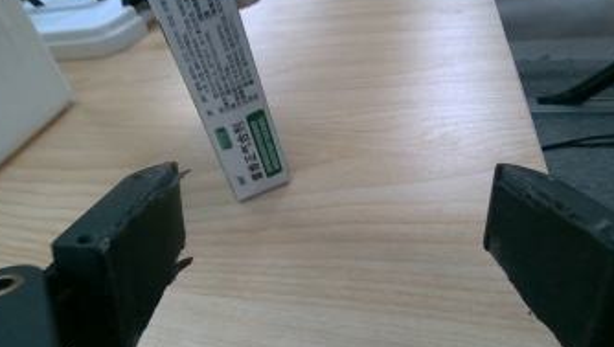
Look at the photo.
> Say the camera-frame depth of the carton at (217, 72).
15.2 cm
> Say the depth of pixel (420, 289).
14.2 cm
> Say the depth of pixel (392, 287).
14.4 cm
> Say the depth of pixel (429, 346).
12.6 cm
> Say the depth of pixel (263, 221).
17.9 cm
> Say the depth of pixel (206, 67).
14.9 cm
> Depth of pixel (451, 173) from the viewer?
18.2 cm
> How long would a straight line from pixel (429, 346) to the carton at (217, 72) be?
12.1 cm
